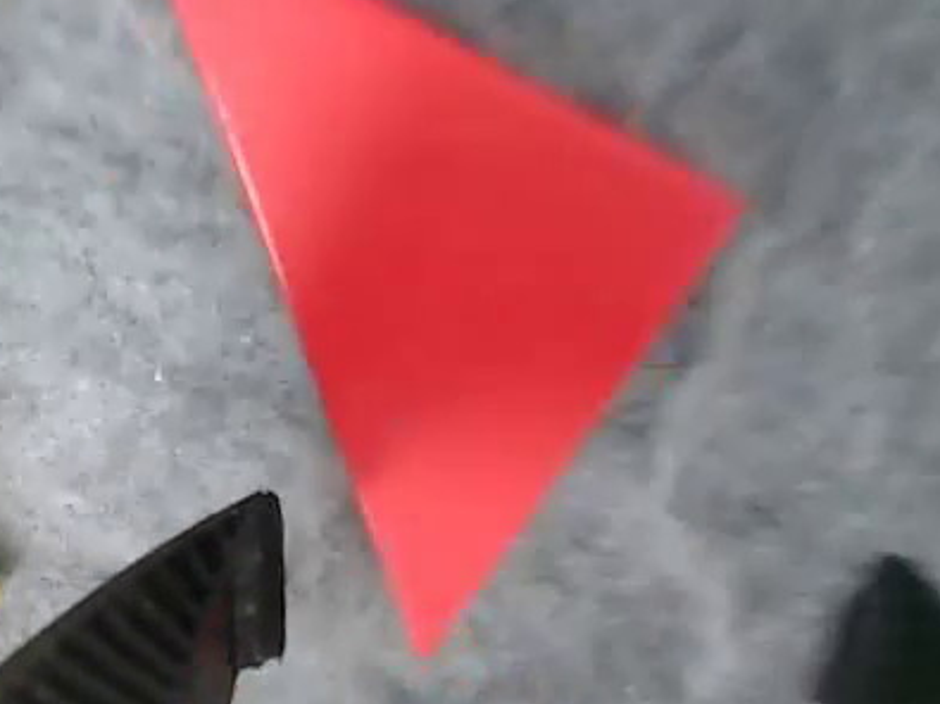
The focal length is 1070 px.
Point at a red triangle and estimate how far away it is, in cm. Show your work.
Position in the image: (441, 246)
Opposite edges: (274, 268), (629, 135)
Apparent size = sqrt((629 - 274)**2 + (268 - 135)**2) = 379 px
True size ~ 4.1 cm
Depth = focal length * true size / apparent size = 1070 * 4.1 / 379 = 11.6 cm
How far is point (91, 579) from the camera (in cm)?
14.6
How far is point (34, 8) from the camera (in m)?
0.114
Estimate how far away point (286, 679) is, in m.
0.152
